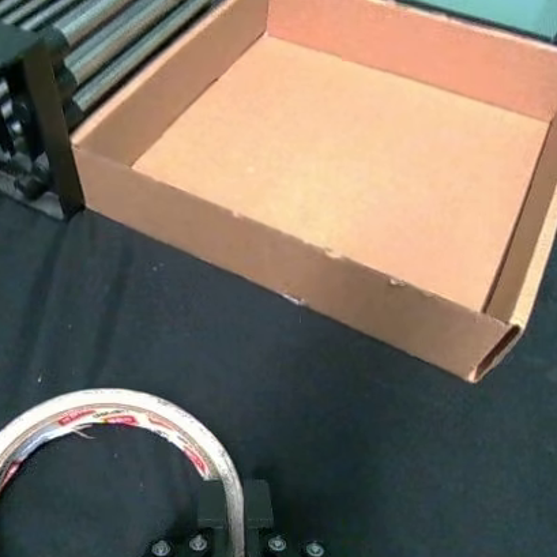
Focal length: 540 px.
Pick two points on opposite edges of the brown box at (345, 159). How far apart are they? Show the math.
True size ≈ 20.0 cm
Edges: (124, 88), (556, 228)
Size in the image = sqrt((556 - 124)^2 + (228 - 88)^2) = 454 px
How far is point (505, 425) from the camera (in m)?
0.204
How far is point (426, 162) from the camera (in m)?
0.289
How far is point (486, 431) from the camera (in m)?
0.203
